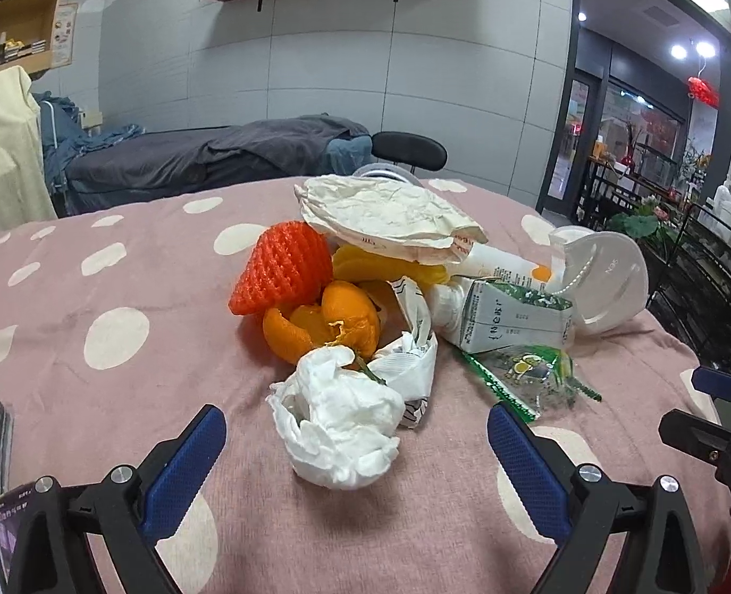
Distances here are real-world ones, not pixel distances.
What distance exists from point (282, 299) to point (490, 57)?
4.541ft

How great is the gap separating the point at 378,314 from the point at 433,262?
49 millimetres

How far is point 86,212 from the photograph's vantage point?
114.3cm

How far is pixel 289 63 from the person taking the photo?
4.063ft

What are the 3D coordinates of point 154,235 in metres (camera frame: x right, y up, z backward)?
(-0.292, 0.089, -0.380)

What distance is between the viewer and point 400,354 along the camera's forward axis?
0.168 m

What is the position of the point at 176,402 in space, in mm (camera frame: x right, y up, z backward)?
(-120, -66, -175)

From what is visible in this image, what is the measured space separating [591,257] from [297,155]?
0.787 metres

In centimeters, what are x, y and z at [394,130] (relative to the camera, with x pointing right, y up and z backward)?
(12.8, 73.3, -130.2)

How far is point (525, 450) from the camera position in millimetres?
80

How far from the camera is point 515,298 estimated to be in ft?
0.652

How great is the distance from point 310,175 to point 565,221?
398.7cm

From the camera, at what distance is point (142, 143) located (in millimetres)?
1253

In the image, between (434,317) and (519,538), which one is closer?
(519,538)

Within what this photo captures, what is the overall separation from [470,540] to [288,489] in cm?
8.9

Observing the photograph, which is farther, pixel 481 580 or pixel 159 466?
pixel 481 580

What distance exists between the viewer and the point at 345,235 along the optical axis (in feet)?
0.608

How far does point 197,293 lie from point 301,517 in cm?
22.2

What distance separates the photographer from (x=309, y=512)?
124 millimetres

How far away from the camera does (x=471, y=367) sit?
0.673 feet

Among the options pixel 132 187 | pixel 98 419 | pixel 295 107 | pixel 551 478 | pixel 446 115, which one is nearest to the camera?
pixel 551 478

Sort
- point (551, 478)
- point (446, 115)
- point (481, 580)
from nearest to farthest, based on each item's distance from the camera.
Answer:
1. point (551, 478)
2. point (481, 580)
3. point (446, 115)

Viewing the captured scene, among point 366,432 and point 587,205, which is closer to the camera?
point 366,432
